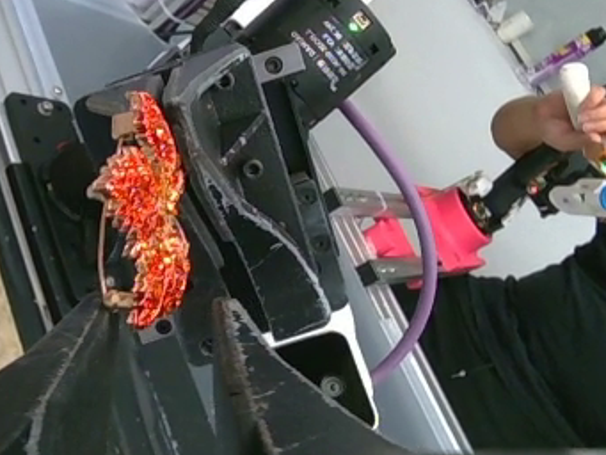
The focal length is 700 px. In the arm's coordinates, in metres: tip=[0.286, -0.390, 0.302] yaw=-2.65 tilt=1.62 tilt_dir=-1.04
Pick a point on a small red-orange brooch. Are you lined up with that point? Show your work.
Small red-orange brooch: pixel (141, 182)
Spot straight below the gripper: (163, 306)
Gap right in the image ≈ -0.024 m
Gap up in the image ≈ 0.005 m
Image right, in the arm's axes = (cos(yaw), sin(yaw)) = (cos(-2.65), sin(-2.65)) = (-0.882, -0.472)
Image up, in the arm's axes = (-sin(yaw), cos(yaw)) = (0.472, -0.882)
Move = gap right × image right + gap up × image up = -0.024 × (-0.882, -0.472) + 0.005 × (0.472, -0.882) = (0.024, 0.007) m
New position = tip + move = (0.286, -0.390) + (0.024, 0.007) = (0.310, -0.383) m
Distance to move = √(0.024² + 0.007²) = 0.025 m
Lined up (within 0.02 m)? 0.025 ≥ 0.02, so no
